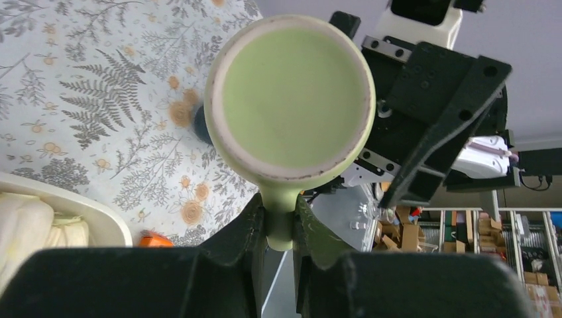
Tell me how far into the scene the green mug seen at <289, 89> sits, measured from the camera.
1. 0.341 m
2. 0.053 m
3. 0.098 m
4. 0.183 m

3

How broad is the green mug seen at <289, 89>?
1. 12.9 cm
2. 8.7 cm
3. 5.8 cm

3

